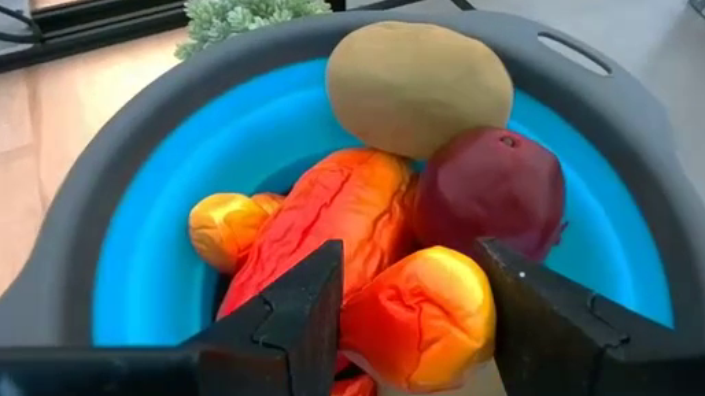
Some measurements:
(1) If the picture loses rows of pixels from its bottom, does the olive-green oval fruit near (419, 87) outlast the long red-orange fruit near (321, 228)? Answer in JSON.
Solution: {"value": "yes"}
(2) Which way would a fan aimed from the small orange-yellow fruit near (228, 222) at the dark red round fruit near (493, 192) push the air, right or left as seen by the camera? Answer in JSON.
Solution: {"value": "right"}
(3) If you walked around to the far side and faced the camera, would the long red-orange fruit near (321, 228) be on your right or left relative to the dark red round fruit near (493, 192)? Answer in JSON.
Solution: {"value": "right"}
(4) Trimming a strip off just one side edge, which side, left or right, would you crop to cut out the small orange-yellow fruit near (228, 222) but keep the olive-green oval fruit near (419, 87)? Answer in JSON.
Solution: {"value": "left"}
(5) Cropping in from just one edge, from which edge, bottom or top, would the small orange-yellow fruit near (228, 222) survive longer than the olive-green oval fruit near (419, 87)? Answer in JSON.
Solution: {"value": "top"}
